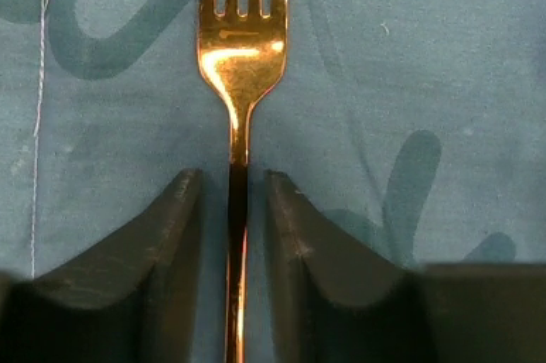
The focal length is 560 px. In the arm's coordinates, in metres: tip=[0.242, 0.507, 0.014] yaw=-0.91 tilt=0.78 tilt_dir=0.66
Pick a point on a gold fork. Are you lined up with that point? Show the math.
Gold fork: pixel (241, 43)
Where the gripper would land, going straight down: (231, 181)
Offset right in the image ~ 0.003 m
Offset up in the image ~ 0.036 m
Image right, in the arm's axes = (cos(yaw), sin(yaw)) = (cos(-0.91), sin(-0.91)) = (0.614, -0.790)
Image up, in the arm's axes = (-sin(yaw), cos(yaw)) = (0.790, 0.614)
Move = offset right * image right + offset up * image up = 0.003 * (0.614, -0.790) + 0.036 * (0.790, 0.614) = (0.030, 0.020) m
Goal = tip + move = (0.242, 0.507) + (0.030, 0.020) = (0.272, 0.527) m
Distance to move = sqrt(0.030**2 + 0.020**2) = 0.036 m
Lined up (within 0.02 m)? 0.036 >= 0.02, so no
